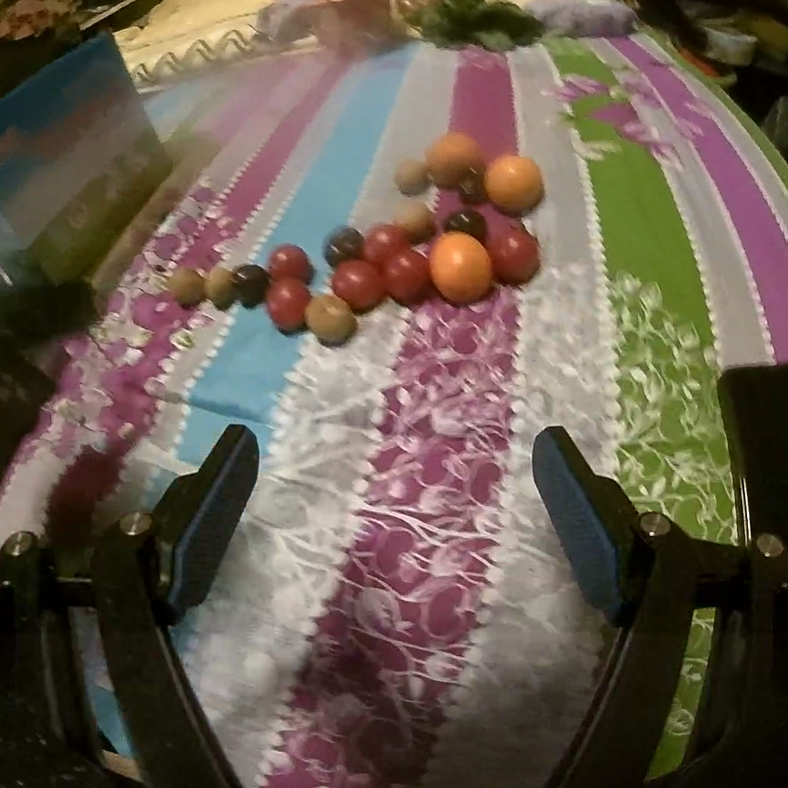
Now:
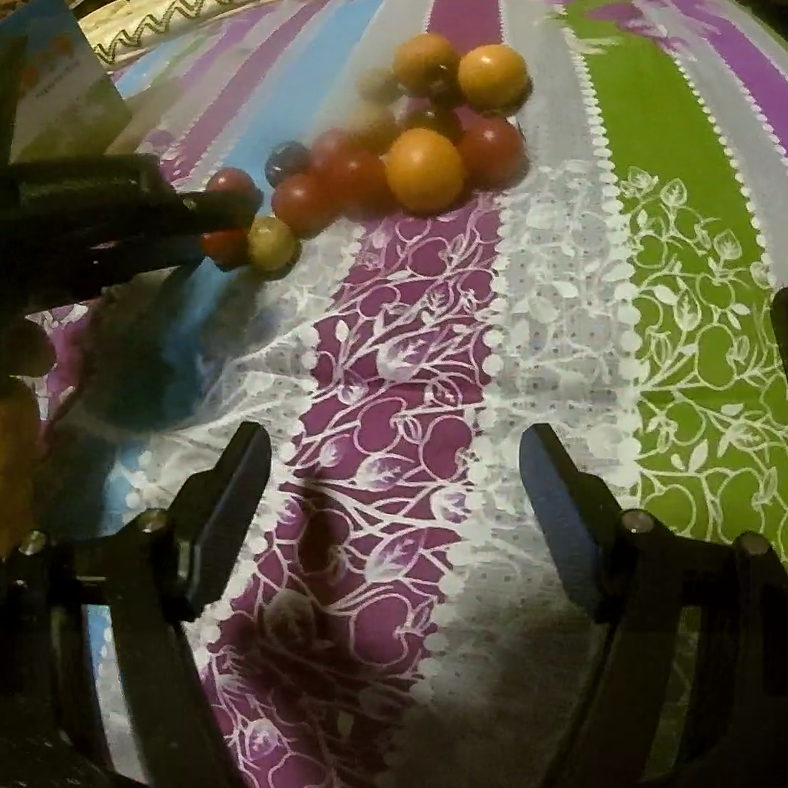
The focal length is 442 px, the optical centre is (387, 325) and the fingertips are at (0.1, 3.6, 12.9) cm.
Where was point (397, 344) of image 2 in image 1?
[446, 407]
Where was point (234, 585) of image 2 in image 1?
[325, 589]
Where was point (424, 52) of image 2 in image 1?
[455, 152]
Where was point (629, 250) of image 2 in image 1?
[614, 340]
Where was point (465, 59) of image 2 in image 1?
[492, 166]
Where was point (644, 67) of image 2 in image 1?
[637, 176]
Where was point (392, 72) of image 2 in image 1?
[423, 164]
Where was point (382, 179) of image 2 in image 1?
[425, 270]
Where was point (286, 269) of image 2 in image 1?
[345, 340]
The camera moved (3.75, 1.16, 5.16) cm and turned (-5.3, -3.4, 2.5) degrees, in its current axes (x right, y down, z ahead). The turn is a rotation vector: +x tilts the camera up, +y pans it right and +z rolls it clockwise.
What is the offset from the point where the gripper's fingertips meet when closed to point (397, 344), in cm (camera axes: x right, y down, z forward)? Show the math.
Match in image 1: (446, 407)
Lens distortion: small
Corrected for the turn = (446, 407) rotated by (5.3, 3.4, -2.5) degrees = (475, 363)
Parallax in x = 475 - 397 = 78 px
Pixels from centre = 475 - 387 = 88 px
Depth = (focal length × move right - pixels from centre × move ahead) / parallax = (442 × 3.75 - 88 × 5.16) / 78 = (1657.5 - 454.08) / 78 = 1203.42 / 78 = 15.4 cm
Right of the camera = (x - centre x) × depth / focal length = (397 - 387) × 15.4 / 442 = 0.3 cm
Down from the camera = (y - centre y) × depth / focal length = (344 - 325) × 15.4 / 442 = 0.7 cm
Offset = (right, down, depth) - fingertips = (0.3, 0.7, 15.4) - (0.1, 3.6, 12.9) = (0.2, -2.9, 2.5) cm
Would the fingertips close on that exact spot? no
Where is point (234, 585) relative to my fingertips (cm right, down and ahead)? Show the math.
Match in image 1: (325, 589)
Lens distortion: too large to triangulate
Estimated depth ≈ 11.8 cm
Right of the camera ≈ -4.9 cm
Down from the camera ≈ 8.4 cm
Offset = (right, down, depth) - fingertips = (-4.9, 8.4, 11.8) - (0.1, 3.6, 12.9) = (-5.0, 4.8, -1.1) cm
Would the fingertips close on that exact spot? no
